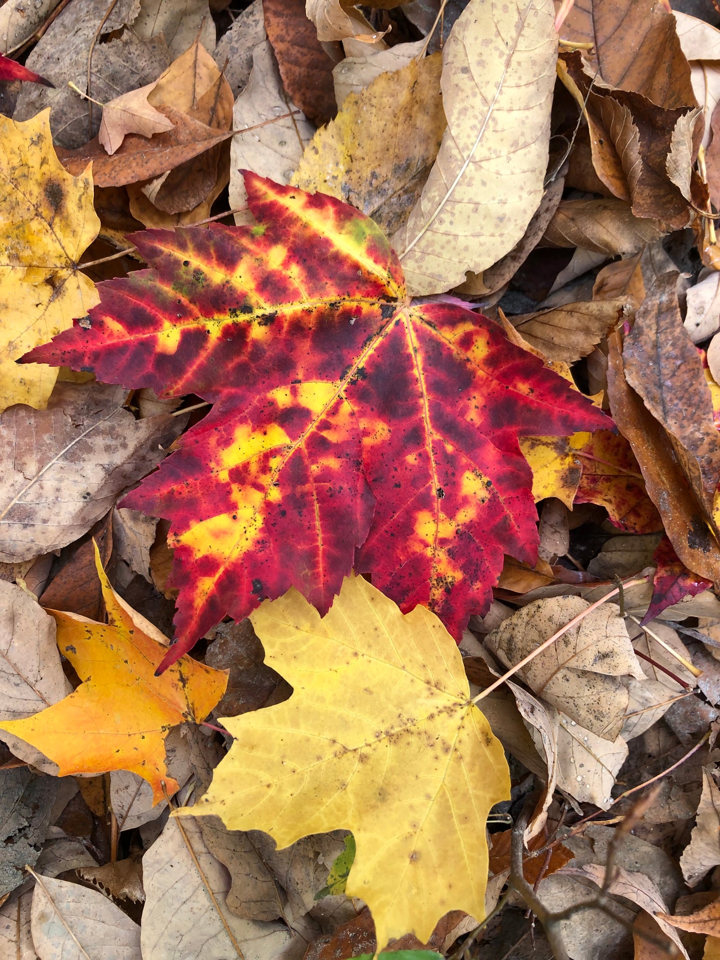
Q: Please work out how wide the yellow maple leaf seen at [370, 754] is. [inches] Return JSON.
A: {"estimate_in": 2.4}
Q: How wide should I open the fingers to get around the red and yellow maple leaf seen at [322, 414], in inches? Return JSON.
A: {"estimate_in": 3.3}
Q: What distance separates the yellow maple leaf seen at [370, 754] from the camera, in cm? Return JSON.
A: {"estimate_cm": 14.2}
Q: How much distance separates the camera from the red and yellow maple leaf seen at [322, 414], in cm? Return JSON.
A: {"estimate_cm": 14.0}
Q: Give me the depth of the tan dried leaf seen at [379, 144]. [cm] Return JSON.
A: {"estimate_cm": 15.6}
